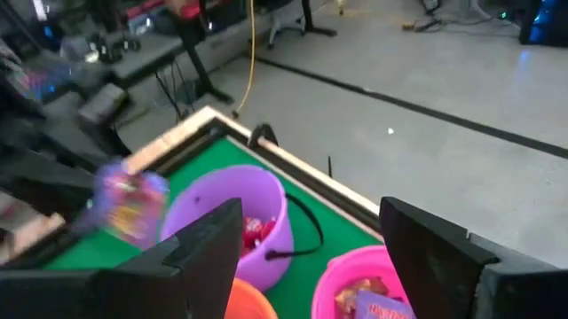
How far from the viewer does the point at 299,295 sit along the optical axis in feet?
1.401

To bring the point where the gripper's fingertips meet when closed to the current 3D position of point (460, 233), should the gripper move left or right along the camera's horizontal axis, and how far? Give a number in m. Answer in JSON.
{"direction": "right", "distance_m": 0.034}

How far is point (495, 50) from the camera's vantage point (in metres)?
2.195

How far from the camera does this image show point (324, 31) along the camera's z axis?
3166 mm

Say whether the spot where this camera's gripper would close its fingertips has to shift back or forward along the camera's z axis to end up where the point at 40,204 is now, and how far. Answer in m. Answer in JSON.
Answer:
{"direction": "forward", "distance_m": 0.110}

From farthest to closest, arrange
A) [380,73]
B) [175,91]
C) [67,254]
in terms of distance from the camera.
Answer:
[175,91], [380,73], [67,254]

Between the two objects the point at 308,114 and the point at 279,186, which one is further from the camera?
the point at 308,114

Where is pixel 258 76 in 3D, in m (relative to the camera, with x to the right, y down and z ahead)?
(-0.295, -0.823, 2.798)

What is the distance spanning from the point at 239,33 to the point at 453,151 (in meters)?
2.643

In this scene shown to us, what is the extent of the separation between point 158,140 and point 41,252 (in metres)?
0.360

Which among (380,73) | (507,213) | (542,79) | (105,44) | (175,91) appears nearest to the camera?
(105,44)

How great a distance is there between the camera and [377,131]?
1876mm

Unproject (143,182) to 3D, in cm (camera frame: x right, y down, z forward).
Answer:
(-11.3, 1.6, 22.2)

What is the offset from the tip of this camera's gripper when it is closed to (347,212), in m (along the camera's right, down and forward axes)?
(0.092, 0.071, 0.399)

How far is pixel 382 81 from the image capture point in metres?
2.260

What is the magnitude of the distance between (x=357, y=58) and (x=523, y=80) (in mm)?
1233

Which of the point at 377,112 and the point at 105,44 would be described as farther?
the point at 377,112

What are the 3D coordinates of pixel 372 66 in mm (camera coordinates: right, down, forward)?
(707, -814, 2455)

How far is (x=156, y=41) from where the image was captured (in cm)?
100.5

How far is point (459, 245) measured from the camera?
0.069 m

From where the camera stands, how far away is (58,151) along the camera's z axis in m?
0.228

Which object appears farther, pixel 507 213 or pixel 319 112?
pixel 319 112

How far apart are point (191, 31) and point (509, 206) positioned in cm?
235.4

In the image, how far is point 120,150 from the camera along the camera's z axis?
0.926 metres

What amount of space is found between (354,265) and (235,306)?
0.150 meters

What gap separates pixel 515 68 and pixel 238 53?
101.81 inches

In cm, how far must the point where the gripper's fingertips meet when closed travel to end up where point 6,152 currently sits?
24.5
